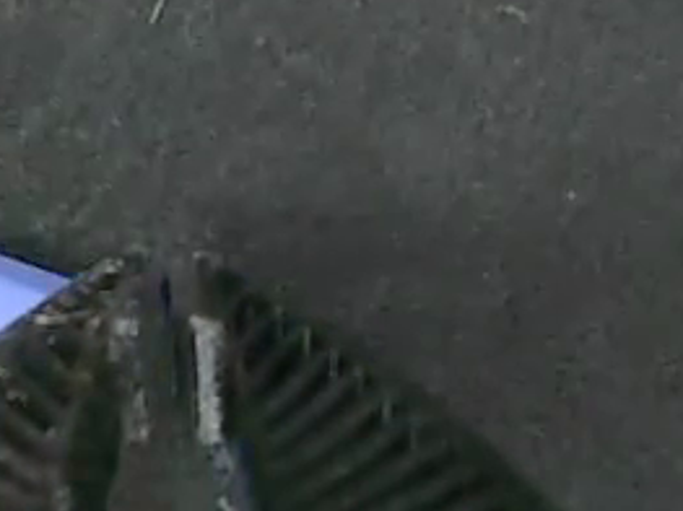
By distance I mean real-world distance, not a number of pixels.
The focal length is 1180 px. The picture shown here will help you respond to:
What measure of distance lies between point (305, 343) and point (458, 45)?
4.3 cm

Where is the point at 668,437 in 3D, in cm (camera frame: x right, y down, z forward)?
(4.2, 2.3, 16.1)

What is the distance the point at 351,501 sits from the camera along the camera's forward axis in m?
0.097

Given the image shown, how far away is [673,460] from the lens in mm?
162

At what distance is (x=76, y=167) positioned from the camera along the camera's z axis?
0.435 feet

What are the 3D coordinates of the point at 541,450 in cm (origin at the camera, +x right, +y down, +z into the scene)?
(2.5, 2.4, 15.7)

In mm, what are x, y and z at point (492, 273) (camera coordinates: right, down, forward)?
(18, 2, 148)

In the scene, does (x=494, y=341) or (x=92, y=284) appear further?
(x=494, y=341)

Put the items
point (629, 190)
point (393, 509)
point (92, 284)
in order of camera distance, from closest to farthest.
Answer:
point (393, 509) → point (92, 284) → point (629, 190)

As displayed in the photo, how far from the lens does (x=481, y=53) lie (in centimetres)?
13.9

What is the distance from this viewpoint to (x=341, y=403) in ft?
0.359

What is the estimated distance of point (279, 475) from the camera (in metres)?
0.100

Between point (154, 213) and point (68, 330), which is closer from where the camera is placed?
point (68, 330)

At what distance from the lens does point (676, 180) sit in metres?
0.150

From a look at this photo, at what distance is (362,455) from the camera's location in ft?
0.338

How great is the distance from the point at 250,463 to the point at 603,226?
0.065 m

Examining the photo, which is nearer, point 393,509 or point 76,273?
point 393,509

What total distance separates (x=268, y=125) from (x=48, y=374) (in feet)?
0.139

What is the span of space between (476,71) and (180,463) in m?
0.059

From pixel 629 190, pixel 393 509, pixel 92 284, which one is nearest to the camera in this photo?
pixel 393 509

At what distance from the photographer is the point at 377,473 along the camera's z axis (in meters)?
0.101

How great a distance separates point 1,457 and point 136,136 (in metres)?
0.046
